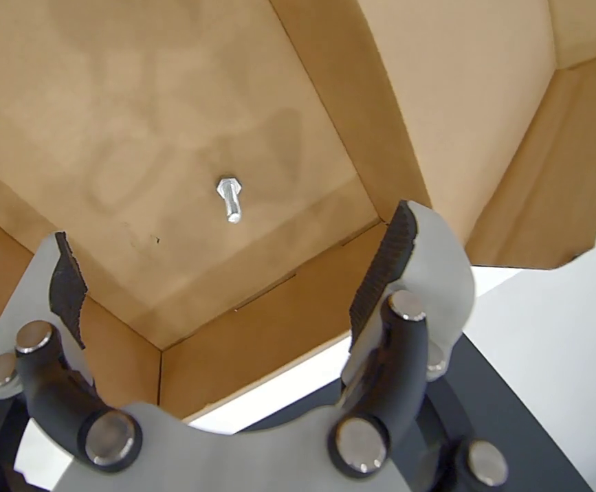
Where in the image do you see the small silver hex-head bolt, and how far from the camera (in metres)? (232, 200), 0.177 meters
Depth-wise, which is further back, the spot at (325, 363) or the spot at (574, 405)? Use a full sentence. Out of the spot at (325, 363) and the spot at (574, 405), the one further from the camera is the spot at (574, 405).
